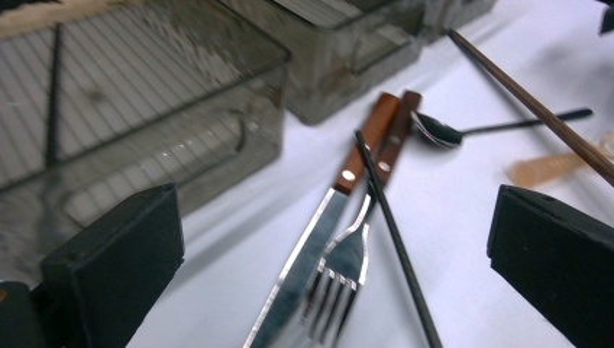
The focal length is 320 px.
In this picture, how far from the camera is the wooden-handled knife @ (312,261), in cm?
Approx. 17.2cm.
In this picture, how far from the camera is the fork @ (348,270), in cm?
Approx. 17.3cm.
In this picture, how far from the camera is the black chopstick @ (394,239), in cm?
Approx. 18.4cm.
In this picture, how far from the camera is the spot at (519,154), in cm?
Approx. 23.9cm.
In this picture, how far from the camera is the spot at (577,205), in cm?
Approx. 21.6cm.
